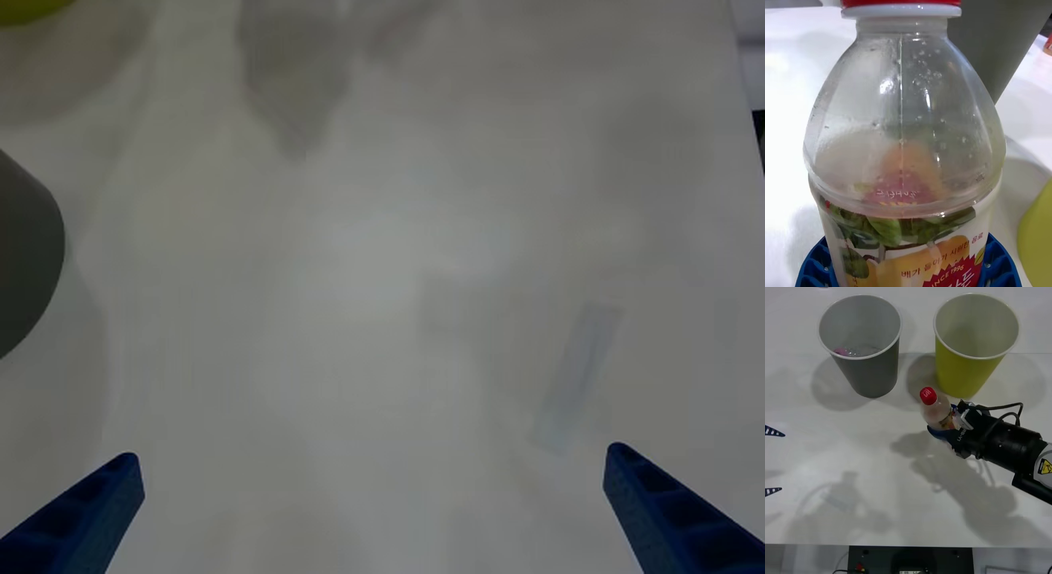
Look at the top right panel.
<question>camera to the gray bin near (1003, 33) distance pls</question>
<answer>Approximately 22.3 cm.</answer>
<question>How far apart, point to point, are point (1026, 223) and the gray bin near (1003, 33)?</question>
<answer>Approximately 19.8 cm.</answer>
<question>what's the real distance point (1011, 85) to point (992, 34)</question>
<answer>Approximately 36.5 cm.</answer>
